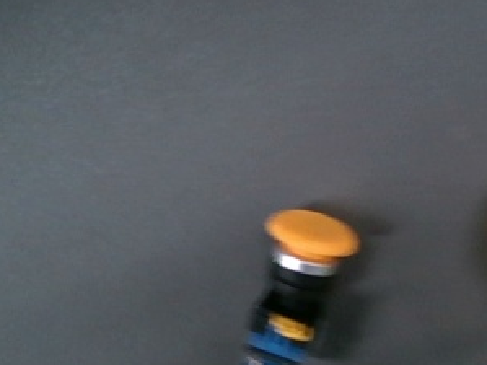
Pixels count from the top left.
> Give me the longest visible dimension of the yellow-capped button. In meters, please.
0.038 m
